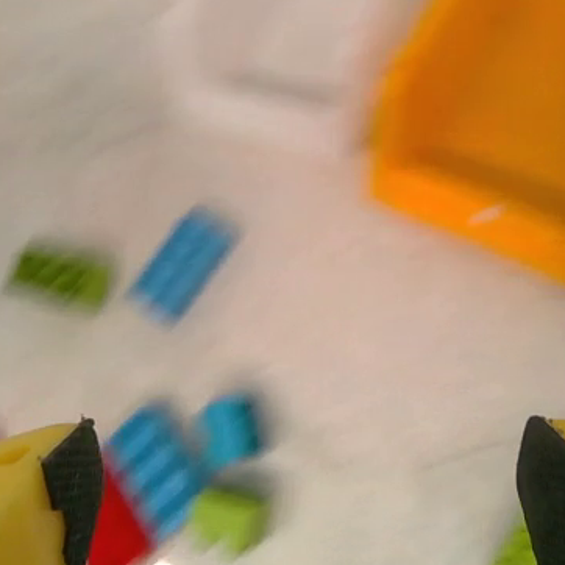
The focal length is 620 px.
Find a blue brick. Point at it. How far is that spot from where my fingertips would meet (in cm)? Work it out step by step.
Where the fingertips would meet: pixel (310, 453), depth ≈ 9.3 cm
Blue brick: pixel (198, 244), depth ≈ 36.8 cm
Forward = object depth - fingertip depth = 36.8 - 9.3 = 27.5 cm
Right of the fingertips ≈ -6.2 cm
Down from the fingertips ≈ -2.2 cm
Distance = √(forward² + right² + down²) = √(27.5² + (-6.2)² + (-2.2)²) = 28.3 cm
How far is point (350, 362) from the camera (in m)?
0.34
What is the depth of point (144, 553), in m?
0.32
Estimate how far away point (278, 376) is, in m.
0.35
